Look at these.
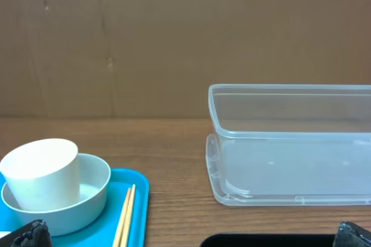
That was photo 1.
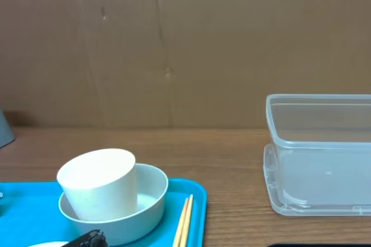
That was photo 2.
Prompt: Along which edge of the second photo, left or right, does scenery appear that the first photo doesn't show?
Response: left

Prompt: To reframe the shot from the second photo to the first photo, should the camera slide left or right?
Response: right

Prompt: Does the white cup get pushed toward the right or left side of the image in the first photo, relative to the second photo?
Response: left

